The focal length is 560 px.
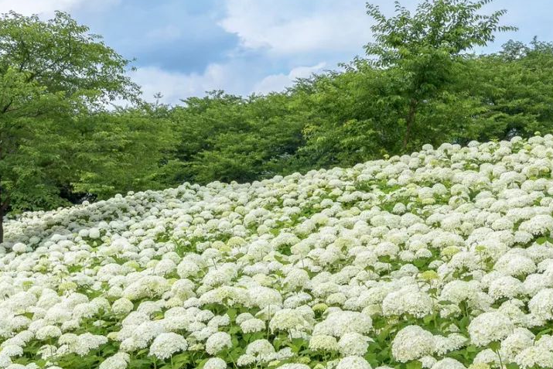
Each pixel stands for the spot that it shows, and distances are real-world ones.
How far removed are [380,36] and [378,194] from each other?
9335 millimetres

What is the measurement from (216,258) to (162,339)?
12.3ft

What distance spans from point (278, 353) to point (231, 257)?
4233 mm

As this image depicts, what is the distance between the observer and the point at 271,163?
26.7 metres

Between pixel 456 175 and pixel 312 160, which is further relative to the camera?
pixel 312 160

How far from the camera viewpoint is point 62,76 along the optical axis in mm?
23089

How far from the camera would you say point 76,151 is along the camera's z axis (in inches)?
697

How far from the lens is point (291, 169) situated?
25.7 metres

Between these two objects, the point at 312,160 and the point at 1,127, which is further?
the point at 312,160

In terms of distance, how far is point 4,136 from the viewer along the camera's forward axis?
56.7 feet

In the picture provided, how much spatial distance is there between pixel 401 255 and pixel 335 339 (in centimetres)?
264

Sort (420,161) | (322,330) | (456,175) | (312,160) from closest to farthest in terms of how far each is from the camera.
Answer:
1. (322,330)
2. (456,175)
3. (420,161)
4. (312,160)

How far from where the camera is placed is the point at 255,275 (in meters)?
8.29

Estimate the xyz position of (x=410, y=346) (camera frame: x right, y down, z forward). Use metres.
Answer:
(1.09, 1.31, 4.57)

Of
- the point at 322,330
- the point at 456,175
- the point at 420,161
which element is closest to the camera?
the point at 322,330

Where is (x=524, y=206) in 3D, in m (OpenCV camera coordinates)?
(4.00, 0.35, 8.90)

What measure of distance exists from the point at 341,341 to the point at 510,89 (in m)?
29.4

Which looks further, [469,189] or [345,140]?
[345,140]

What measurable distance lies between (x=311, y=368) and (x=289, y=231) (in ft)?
18.5

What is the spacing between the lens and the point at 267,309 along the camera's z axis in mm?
6531

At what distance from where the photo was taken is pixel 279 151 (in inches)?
1164

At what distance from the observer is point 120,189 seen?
25.2 metres

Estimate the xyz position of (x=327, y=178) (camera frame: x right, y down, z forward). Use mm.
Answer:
(1398, -172, 15277)
